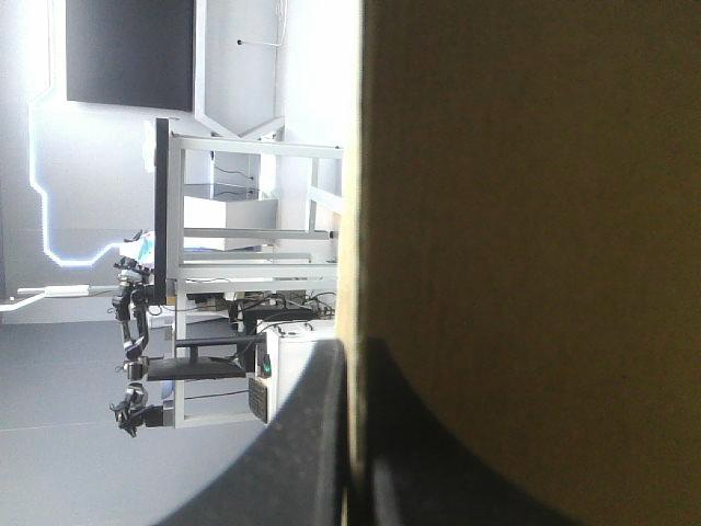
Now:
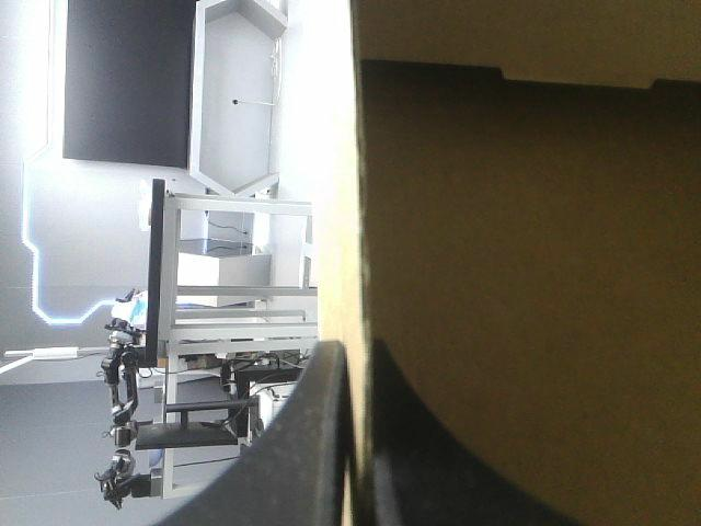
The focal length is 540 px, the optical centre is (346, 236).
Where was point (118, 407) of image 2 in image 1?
[130, 342]
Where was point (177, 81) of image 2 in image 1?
[180, 19]
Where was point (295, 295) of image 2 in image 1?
[301, 238]
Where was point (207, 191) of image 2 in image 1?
[212, 134]
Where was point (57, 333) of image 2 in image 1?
[68, 273]
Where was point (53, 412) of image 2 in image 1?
[67, 349]
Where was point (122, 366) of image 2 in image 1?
[132, 304]
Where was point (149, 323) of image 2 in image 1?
[157, 262]
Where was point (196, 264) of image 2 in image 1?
[203, 207]
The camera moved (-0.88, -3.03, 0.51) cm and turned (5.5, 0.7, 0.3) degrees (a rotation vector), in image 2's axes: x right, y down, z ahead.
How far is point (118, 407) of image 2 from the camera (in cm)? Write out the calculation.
Same point in image 1: (130, 342)
Lens distortion: small
Without the rotation = (130, 342) rotated by (-5.5, -0.7, -0.3) degrees = (118, 399)
Shift in y = 399 - 407 = -8 px, too small to triangulate
Estimated depth ≈ 238.7 cm
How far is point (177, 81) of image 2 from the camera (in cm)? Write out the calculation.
Same point in image 1: (180, 19)
Lens distortion: small
Without the rotation = (180, 19) rotated by (-5.5, -0.7, -0.3) degrees = (177, 77)
Shift in y = 77 - 81 = -4 px, too small to triangulate
Estimated depth ≈ 519.7 cm
